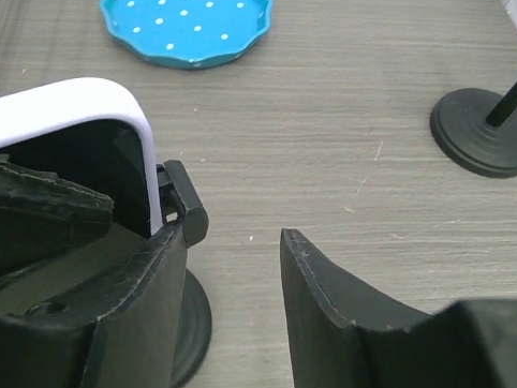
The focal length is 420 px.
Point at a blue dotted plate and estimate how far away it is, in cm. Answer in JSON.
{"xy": [188, 12], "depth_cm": 49.7}
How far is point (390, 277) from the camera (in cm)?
35.4
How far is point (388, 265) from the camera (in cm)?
35.9
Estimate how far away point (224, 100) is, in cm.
44.2
